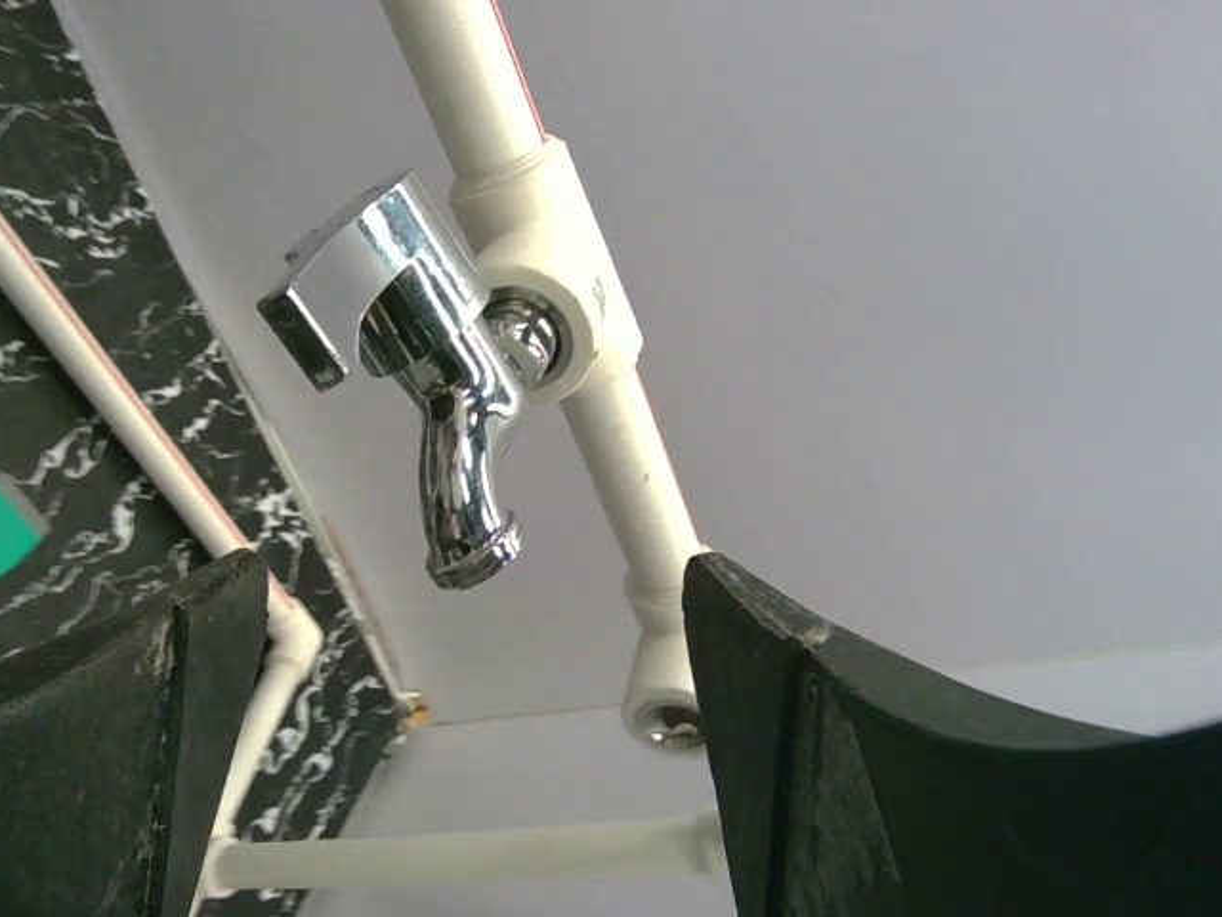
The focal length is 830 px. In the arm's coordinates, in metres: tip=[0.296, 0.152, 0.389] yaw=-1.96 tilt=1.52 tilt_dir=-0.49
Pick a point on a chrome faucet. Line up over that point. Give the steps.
Chrome faucet: pixel (380, 256)
Where the gripper would land: (471, 564)
Error right in the picture ~ -0.041 m
Error up in the picture ~ 0.036 m
Picture right, in the arm's axes = (cos(yaw), sin(yaw)) = (cos(-1.96), sin(-1.96)) = (-0.379, -0.925)
Picture up, in the arm's axes = (-sin(yaw), cos(yaw)) = (0.925, -0.379)
Move = error right * picture right + error up * picture up = -0.041 * (-0.379, -0.925) + 0.036 * (0.925, -0.379) = (0.049, 0.024) m
Goal = tip + move = (0.296, 0.152) + (0.049, 0.024) = (0.345, 0.176) m
Distance to move = sqrt(0.049**2 + 0.024**2) = 0.055 m
Already lined up (within 0.02 m)? 0.055 >= 0.02, so no
